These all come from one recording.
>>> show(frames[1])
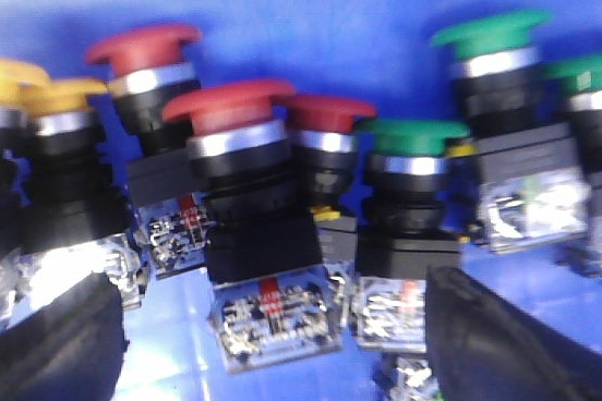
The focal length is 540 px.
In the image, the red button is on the left.
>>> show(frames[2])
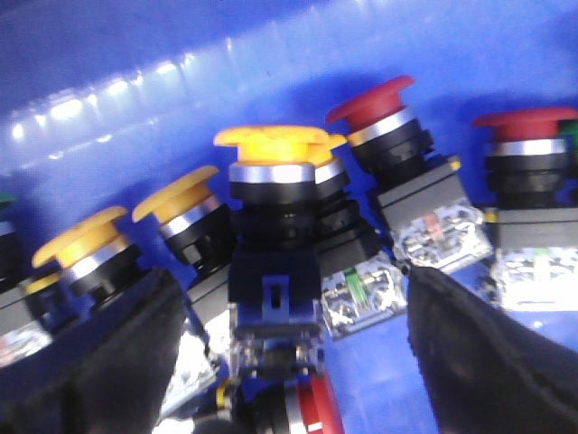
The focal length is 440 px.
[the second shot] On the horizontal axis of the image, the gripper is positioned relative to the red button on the left.
